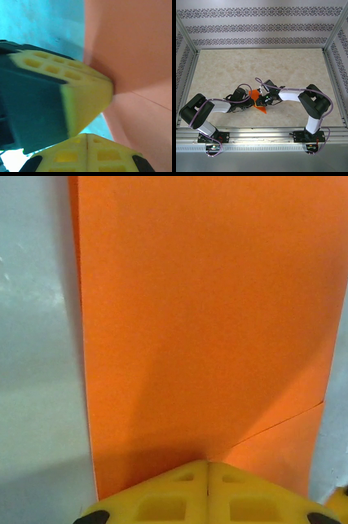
- gripper approach offset of the paper @ <210, 310>: 1 centimeter
- wrist-cam end effector alignment to the paper @ <210, 310>: 0 centimeters to the right, 5 centimeters up
